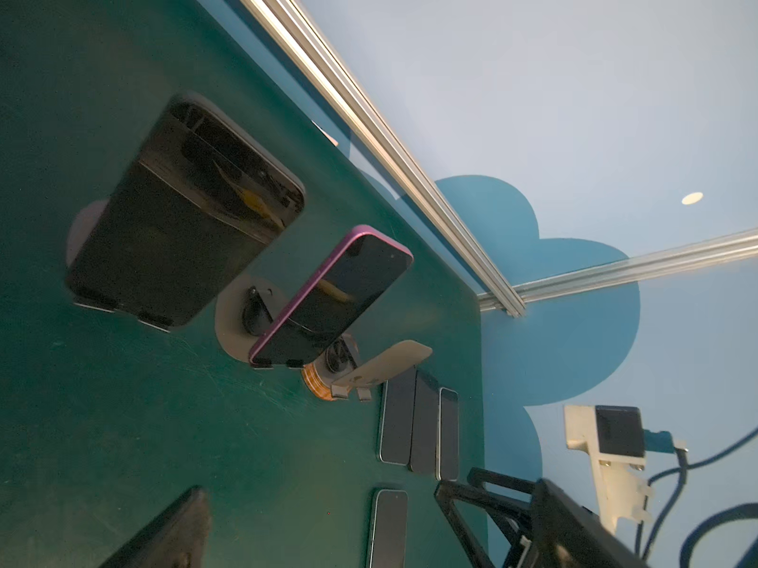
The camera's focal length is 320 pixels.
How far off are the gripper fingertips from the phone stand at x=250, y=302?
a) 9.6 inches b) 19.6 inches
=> a
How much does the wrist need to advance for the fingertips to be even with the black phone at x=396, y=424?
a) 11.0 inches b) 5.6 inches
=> a
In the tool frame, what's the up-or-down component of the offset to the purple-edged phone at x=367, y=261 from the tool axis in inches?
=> 0.7 inches up
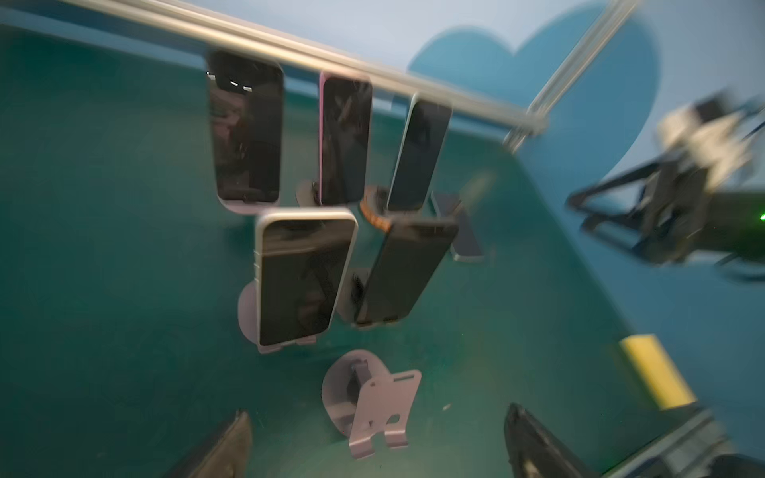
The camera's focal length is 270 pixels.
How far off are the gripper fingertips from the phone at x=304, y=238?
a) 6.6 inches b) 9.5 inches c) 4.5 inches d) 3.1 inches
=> c
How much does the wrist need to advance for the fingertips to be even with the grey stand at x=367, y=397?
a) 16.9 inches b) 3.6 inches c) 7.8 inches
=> b
